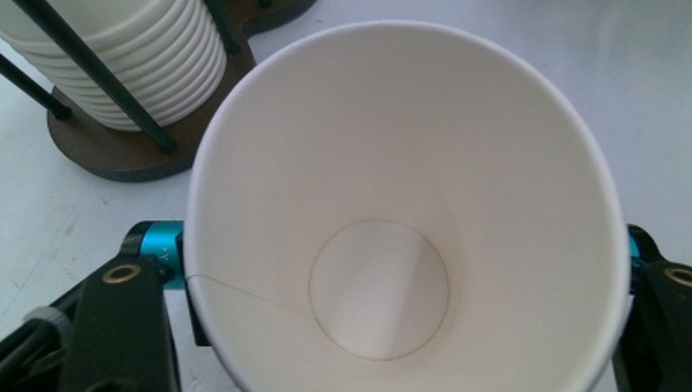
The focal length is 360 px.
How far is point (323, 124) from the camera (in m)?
0.086
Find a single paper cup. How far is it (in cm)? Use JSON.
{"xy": [400, 213], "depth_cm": 11.9}
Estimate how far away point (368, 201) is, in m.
0.116
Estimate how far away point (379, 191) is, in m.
0.110
